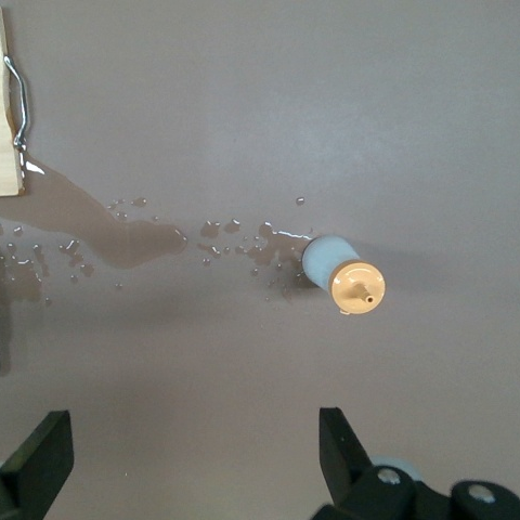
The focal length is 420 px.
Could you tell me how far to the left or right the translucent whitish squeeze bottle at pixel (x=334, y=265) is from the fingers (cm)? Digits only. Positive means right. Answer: 13.3
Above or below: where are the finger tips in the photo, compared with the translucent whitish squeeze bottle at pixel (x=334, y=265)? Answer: below
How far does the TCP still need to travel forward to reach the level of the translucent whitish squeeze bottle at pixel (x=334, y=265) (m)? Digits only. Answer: 0.295
